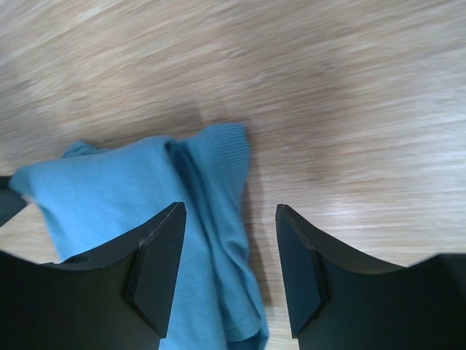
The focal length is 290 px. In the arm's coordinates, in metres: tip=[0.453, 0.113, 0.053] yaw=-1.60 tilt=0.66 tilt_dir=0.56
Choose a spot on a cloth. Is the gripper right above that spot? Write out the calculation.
Cloth: pixel (95, 193)
Going straight down, the gripper lands at: (245, 192)
Error right in the picture ≈ -0.087 m
Error up in the picture ≈ -0.004 m
Picture right, in the arm's axes = (cos(yaw), sin(yaw)) = (cos(-1.60), sin(-1.60)) = (-0.029, -1.000)
Picture up, in the arm's axes = (-sin(yaw), cos(yaw)) = (1.000, -0.029)
Move = error right × picture right + error up × picture up = -0.087 × (-0.029, -1.000) + (-0.004) × (1.000, -0.029) = (-0.001, 0.087) m
Target = tip + move = (0.453, 0.113) + (-0.001, 0.087) = (0.452, 0.200) m
Distance to move = √((-0.001)² + 0.087²) = 0.087 m
Lined up (within 0.02 m)? 0.087 ≥ 0.02, so no
